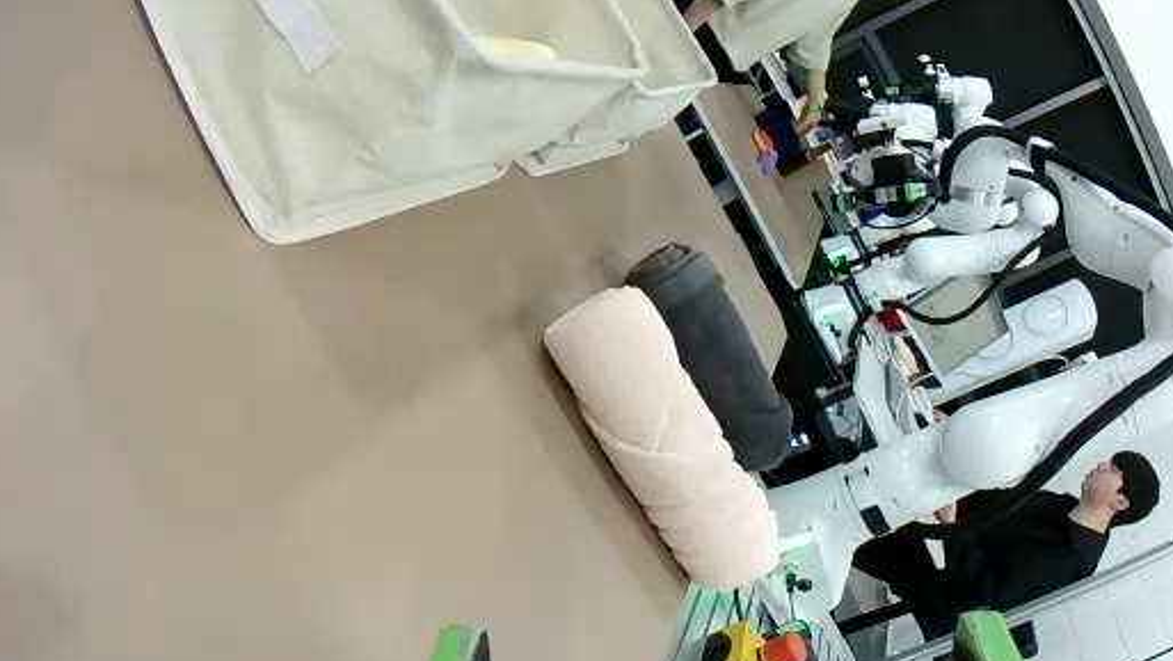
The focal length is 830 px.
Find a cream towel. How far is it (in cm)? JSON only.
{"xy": [661, 440], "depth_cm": 52.2}
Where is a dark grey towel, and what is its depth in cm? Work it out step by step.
Location: (712, 357)
Edge pixels: (654, 253), (786, 457)
Size in the image = sqrt((786 - 654)^2 + (457 - 253)^2) = 243 px
Real size ≈ 20.5 cm
Distance from the camera = focal length * real size / size in the image = 830 * 20.5 / 243 = 70.0 cm
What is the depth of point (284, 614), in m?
0.270
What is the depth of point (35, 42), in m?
0.233
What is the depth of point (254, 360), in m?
0.304
